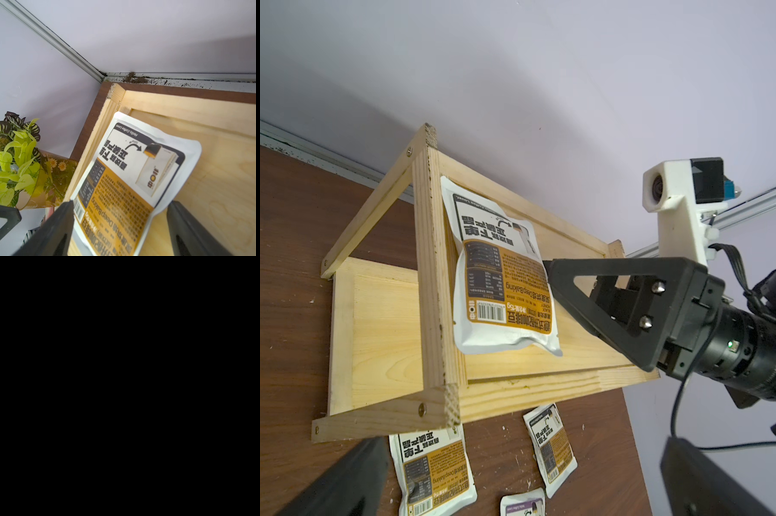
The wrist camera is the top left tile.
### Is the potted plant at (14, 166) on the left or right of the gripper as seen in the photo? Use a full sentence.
Aligning the TCP with the potted plant at (14, 166) requires a shift to the left.

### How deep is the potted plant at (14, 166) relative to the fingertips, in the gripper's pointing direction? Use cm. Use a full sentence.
The forward offset of the potted plant at (14, 166) from the gripper's fingertips along the gripper's axis is 21.7 cm.

